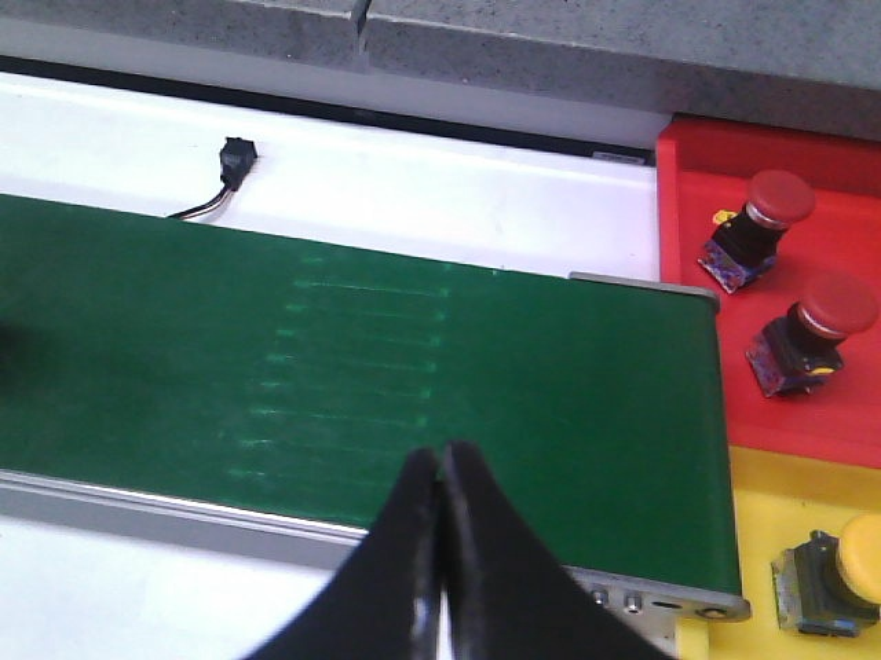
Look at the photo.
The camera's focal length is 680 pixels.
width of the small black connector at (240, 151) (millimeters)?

22

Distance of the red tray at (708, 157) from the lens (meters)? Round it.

0.49

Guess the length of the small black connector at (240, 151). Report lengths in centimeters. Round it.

3

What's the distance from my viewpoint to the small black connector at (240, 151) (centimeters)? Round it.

48

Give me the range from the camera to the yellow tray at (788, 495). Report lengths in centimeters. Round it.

36

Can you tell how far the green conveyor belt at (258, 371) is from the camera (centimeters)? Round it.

32

